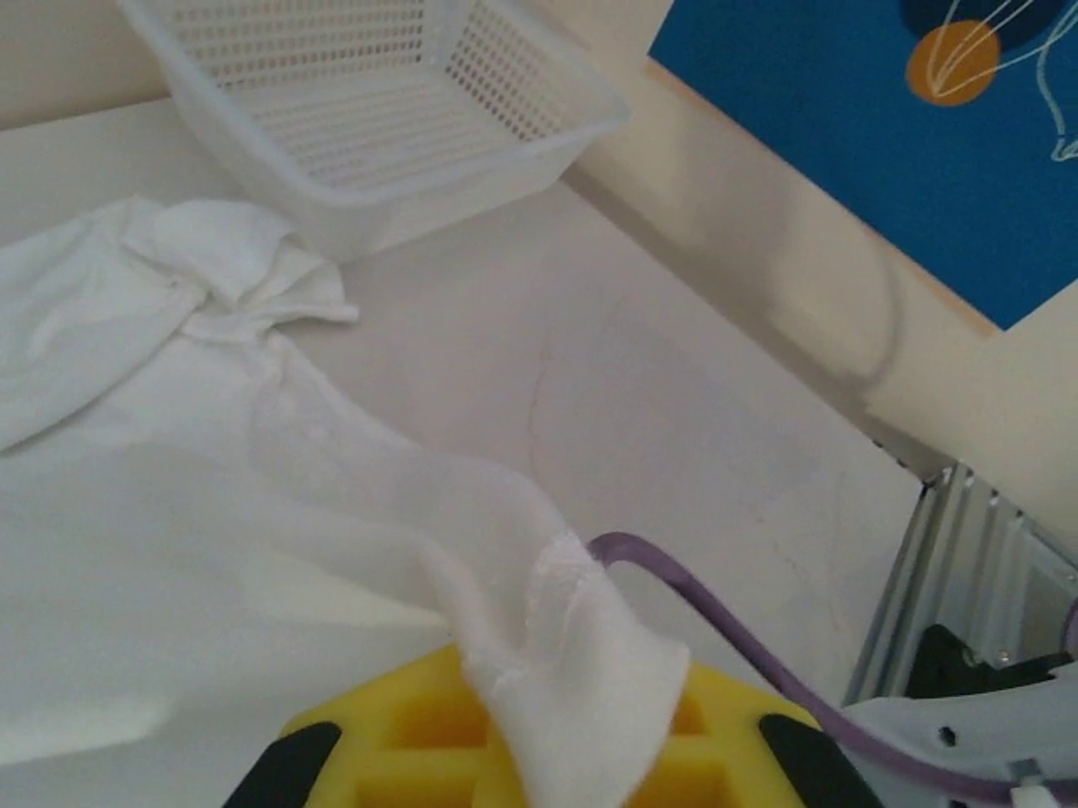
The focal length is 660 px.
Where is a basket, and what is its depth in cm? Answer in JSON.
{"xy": [440, 187], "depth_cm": 46.4}
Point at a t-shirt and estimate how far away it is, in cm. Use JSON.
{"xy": [204, 507], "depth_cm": 36.9}
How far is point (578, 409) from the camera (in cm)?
51.2
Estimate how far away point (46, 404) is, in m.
0.368
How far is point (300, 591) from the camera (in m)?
0.361
